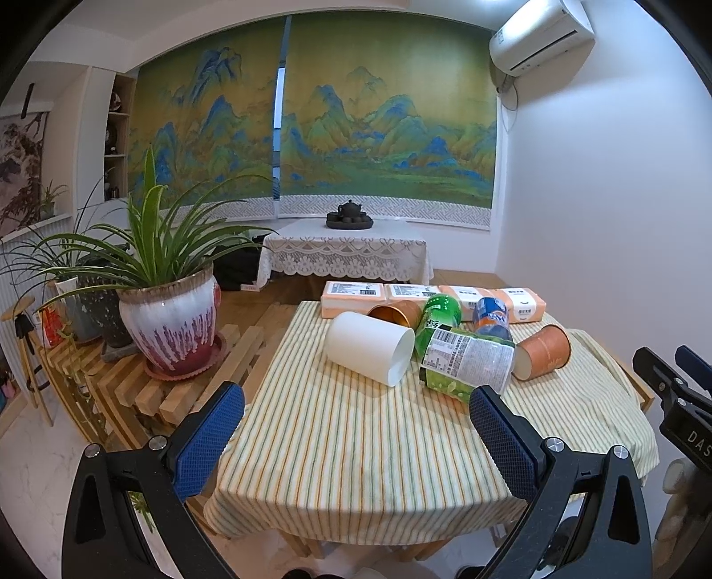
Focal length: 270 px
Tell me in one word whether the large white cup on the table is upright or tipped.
Tipped

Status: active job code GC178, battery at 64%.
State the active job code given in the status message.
The active job code is GC178.

Tell me how far into the scene the orange paper cup at column 541, row 352 sits, measured from the camera. I need it in cm.
approximately 31.3cm

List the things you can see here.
There are paper cups, a green bottle, a blue can, a labelled container, orange and white packets, a striped tablecloth, potted plants, a dark teapot, painted blinds and an air conditioner.

How far away does point column 151, row 345 sit from the point where this was shot? I need it in cm.
approximately 28.8cm

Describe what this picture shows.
Two black gripper arms with blue pads reach toward a cloth-covered table holding cups, containers and packets, in a room with potted plants and landscape-painted blinds.

